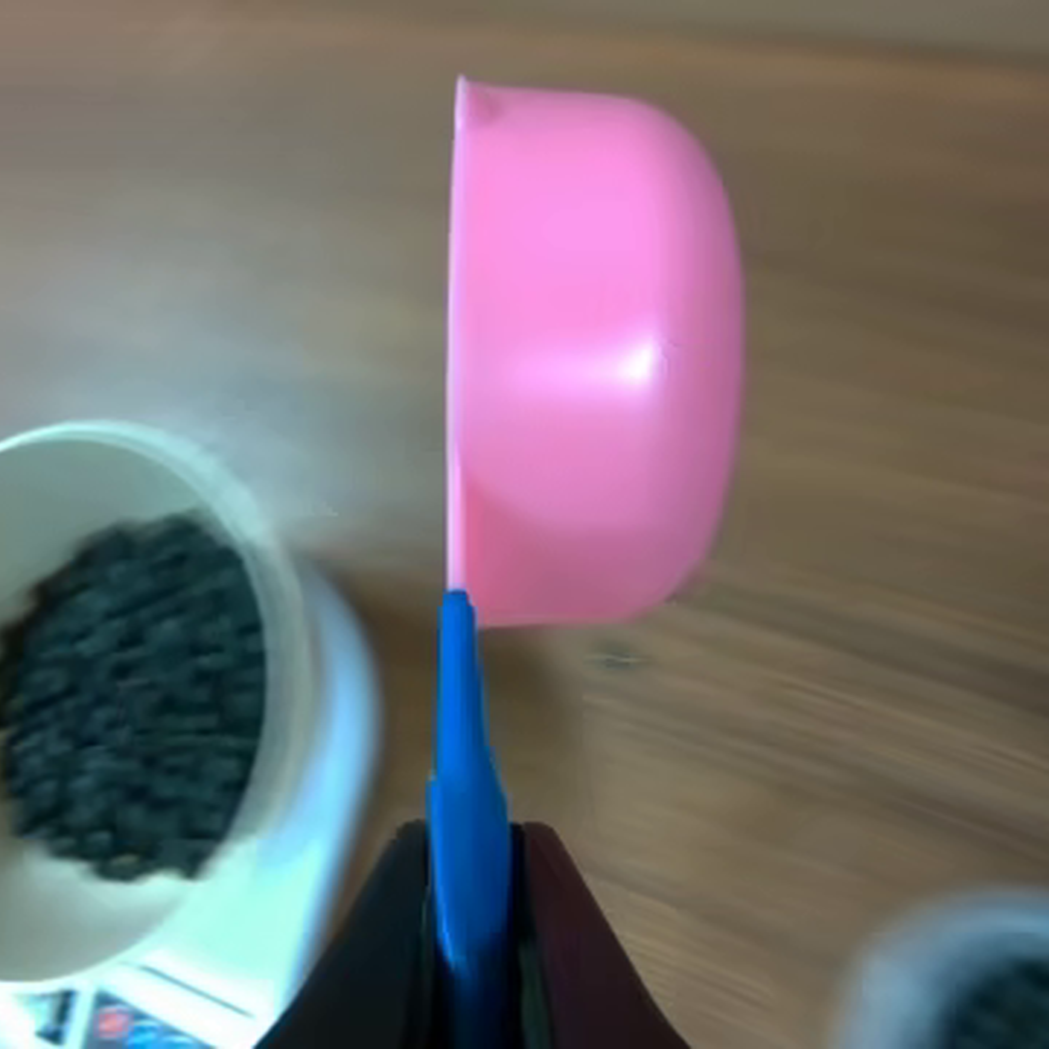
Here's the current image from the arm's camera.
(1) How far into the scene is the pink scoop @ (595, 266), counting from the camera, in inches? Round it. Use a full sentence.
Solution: The depth of the pink scoop @ (595, 266) is 5in.
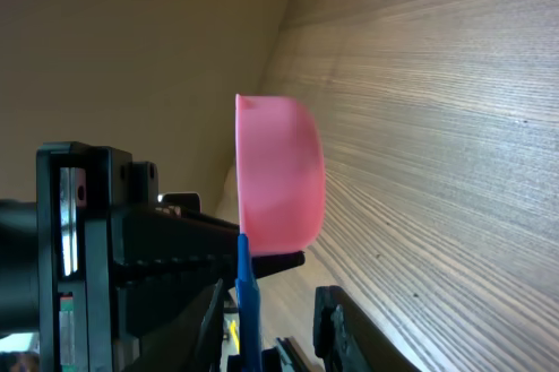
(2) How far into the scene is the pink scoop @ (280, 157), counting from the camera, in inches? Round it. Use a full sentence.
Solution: The depth of the pink scoop @ (280, 157) is 5in.
